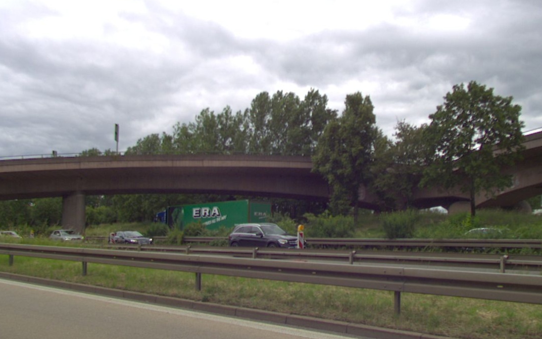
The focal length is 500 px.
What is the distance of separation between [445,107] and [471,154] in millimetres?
4186

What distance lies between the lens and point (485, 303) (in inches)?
274

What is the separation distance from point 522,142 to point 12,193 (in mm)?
50069

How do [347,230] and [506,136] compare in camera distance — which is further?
[506,136]

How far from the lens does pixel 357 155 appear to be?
48.3 meters

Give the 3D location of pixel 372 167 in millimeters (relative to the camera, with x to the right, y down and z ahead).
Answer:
(10624, -112, 53055)

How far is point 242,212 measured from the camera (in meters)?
42.8

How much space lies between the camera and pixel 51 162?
165ft

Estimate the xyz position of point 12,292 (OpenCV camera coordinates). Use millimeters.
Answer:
(-5618, 2606, 10808)

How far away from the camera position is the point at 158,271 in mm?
9660

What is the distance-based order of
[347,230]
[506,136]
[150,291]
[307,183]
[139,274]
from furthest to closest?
[307,183], [506,136], [347,230], [139,274], [150,291]

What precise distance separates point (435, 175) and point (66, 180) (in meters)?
37.3

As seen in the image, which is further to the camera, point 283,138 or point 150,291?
point 283,138

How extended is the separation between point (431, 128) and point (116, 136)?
98.6 feet

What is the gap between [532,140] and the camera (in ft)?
139

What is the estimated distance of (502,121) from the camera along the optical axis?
124ft

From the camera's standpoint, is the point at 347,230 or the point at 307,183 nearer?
the point at 347,230

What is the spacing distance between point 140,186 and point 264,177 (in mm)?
13666

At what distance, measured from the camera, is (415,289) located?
6.28 meters

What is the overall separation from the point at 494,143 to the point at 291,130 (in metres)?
33.9

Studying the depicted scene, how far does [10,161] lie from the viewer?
5029 centimetres

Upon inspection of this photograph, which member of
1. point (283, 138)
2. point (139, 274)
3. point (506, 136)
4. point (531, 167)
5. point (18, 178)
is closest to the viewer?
point (139, 274)

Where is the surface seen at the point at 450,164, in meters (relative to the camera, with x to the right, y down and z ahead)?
(15.01, -0.32, 42.14)
